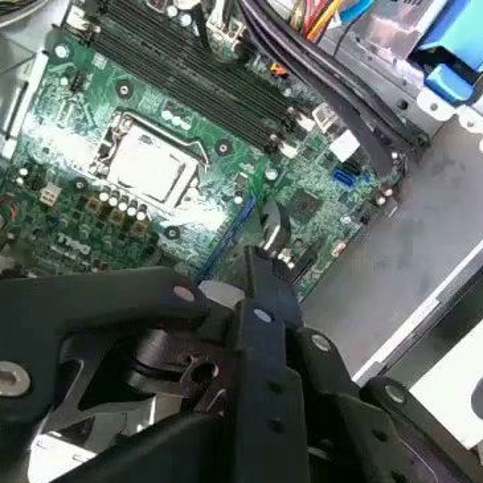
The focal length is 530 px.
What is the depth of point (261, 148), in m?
0.353
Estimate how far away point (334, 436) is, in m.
0.099
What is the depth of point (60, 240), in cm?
39.9
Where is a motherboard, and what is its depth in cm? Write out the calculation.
Position in the image: (159, 146)
Edges: (23, 120), (347, 244)
Apparent span = √((347 - 23)² + (244 - 120)²) = 347 px
True span ≈ 24.6 cm
Distance = focal length × true span / apparent span = 530 × 24.6 / 347 = 37.6 cm
